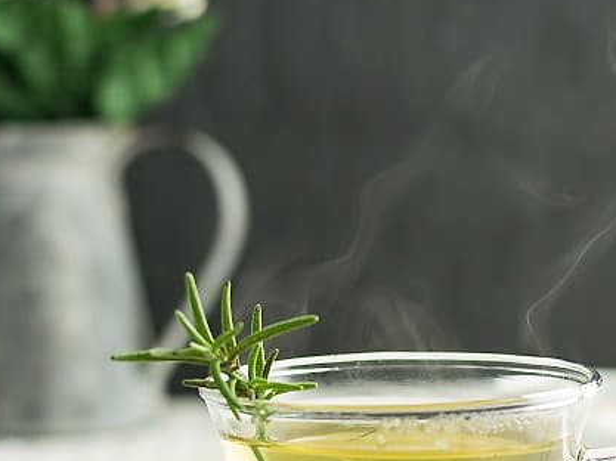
Input: Is the green leaf located at column 148, row 64 more than 500 millimetres from where the picture was taken?
Output: yes
Input: How far is point column 566, row 325 from where the picture was taken? No need to be exact.
Output: 1128 millimetres
Input: What depth would a depth sensor at the camera report for the rosemary sprig located at column 229, row 358? No need to be exact.
Output: 573 millimetres
Input: Give the depth of the pitcher handle located at column 225, row 206 relative to the camera. No need to be exact.
Output: 1037 millimetres
Input: Please compute the straight-line distance between the pitcher handle located at column 225, row 206 and the cup rim located at column 389, row 364. No need to be exact.
Output: 446 millimetres
